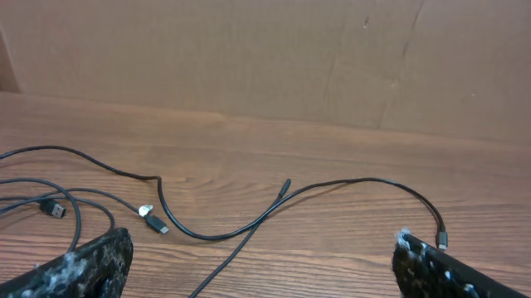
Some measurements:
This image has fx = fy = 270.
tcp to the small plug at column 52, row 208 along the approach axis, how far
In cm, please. 17 centimeters or so.
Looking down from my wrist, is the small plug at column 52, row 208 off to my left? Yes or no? yes
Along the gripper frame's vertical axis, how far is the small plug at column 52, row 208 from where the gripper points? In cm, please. It's 12 centimeters down.
